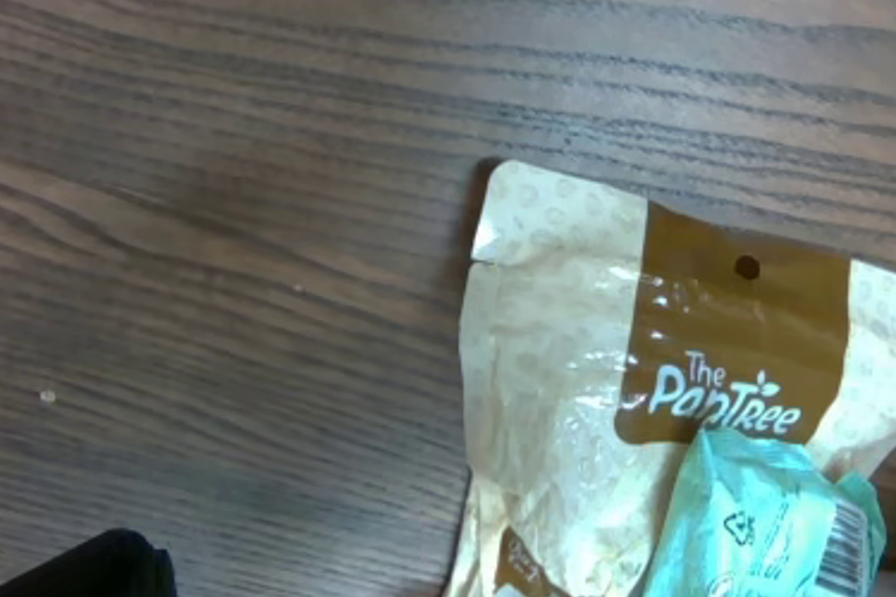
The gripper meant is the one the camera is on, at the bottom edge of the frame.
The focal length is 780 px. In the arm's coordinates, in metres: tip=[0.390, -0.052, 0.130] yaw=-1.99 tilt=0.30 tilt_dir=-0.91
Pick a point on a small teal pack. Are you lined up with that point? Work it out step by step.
Small teal pack: pixel (770, 548)
Spot straight below the gripper: (473, 355)
Error right in the image ≈ 0.075 m
Error up in the image ≈ -0.048 m
Image right, in the arm's axes = (cos(yaw), sin(yaw)) = (cos(-1.99), sin(-1.99)) = (-0.407, -0.913)
Image up, in the arm's axes = (-sin(yaw), cos(yaw)) = (0.913, -0.407)
Move = error right × image right + error up × image up = 0.075 × (-0.407, -0.913) + (-0.048) × (0.913, -0.407) = (-0.074, -0.049) m
New position = tip + move = (0.390, -0.052) + (-0.074, -0.049) = (0.316, -0.101) m
Distance to move = √((-0.074)² + (-0.049)²) = 0.089 m
Lined up (within 0.02 m)? 0.089 ≥ 0.02, so no
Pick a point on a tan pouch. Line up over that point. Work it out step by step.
Tan pouch: pixel (660, 323)
Spot straight below the gripper: (473, 355)
Error right in the image ≈ 0.047 m
Error up in the image ≈ 0.009 m
Image right, in the arm's axes = (cos(yaw), sin(yaw)) = (cos(-1.99), sin(-1.99)) = (-0.407, -0.913)
Image up, in the arm's axes = (-sin(yaw), cos(yaw)) = (0.913, -0.407)
Move = error right × image right + error up × image up = 0.047 × (-0.407, -0.913) + 0.009 × (0.913, -0.407) = (-0.011, -0.047) m
New position = tip + move = (0.390, -0.052) + (-0.011, -0.047) = (0.379, -0.099) m
Distance to move = √((-0.011)² + (-0.047)²) = 0.048 m
Lined up before the move (within 0.02 m)? 0.048 ≥ 0.02, so no
